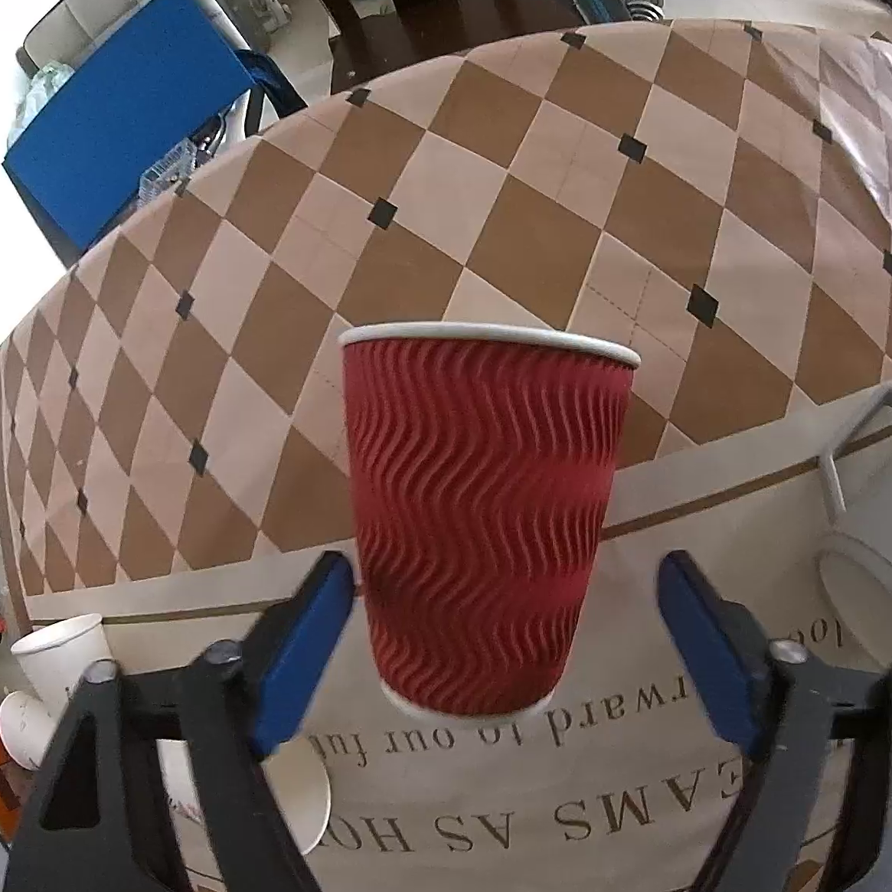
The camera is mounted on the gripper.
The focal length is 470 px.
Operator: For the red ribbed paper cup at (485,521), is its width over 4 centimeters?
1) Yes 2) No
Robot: 1
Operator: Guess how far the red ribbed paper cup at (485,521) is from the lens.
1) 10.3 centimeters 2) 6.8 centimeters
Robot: 1
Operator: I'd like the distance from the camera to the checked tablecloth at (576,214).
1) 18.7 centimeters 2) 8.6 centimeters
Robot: 1
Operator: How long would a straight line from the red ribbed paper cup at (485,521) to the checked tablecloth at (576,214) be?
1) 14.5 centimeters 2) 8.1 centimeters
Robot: 1
